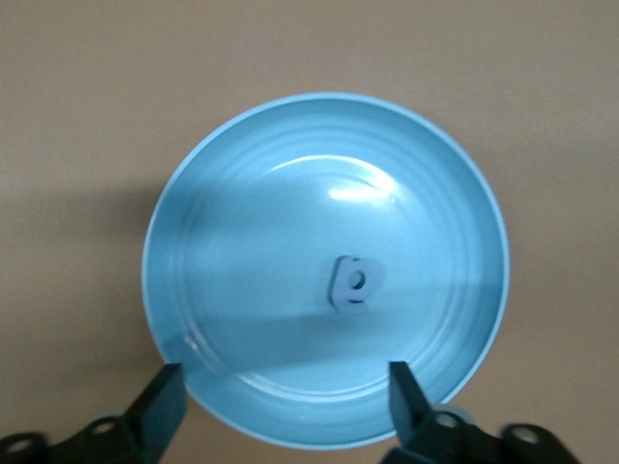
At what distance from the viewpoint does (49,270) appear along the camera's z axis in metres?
0.216

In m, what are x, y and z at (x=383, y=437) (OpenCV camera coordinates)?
(0.041, 0.117, 0.213)

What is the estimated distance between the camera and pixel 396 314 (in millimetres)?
222

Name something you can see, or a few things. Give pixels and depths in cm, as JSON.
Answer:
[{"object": "blue letter", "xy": [352, 283], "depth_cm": 22.0}]

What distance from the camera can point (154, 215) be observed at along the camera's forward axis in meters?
0.189

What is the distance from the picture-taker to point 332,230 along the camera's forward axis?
0.215 m

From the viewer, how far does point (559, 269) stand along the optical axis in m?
0.232

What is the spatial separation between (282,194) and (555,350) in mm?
201

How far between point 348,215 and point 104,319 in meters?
0.157

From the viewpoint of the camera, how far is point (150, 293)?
0.645ft

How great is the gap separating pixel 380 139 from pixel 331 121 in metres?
0.029

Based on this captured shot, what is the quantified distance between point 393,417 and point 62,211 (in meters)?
0.204

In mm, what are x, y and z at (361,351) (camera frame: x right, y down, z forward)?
(30, 71, 225)

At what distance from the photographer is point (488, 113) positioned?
216 mm

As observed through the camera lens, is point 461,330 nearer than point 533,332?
Yes

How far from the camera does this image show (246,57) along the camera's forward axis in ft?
0.672

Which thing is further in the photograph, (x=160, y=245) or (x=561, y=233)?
(x=561, y=233)
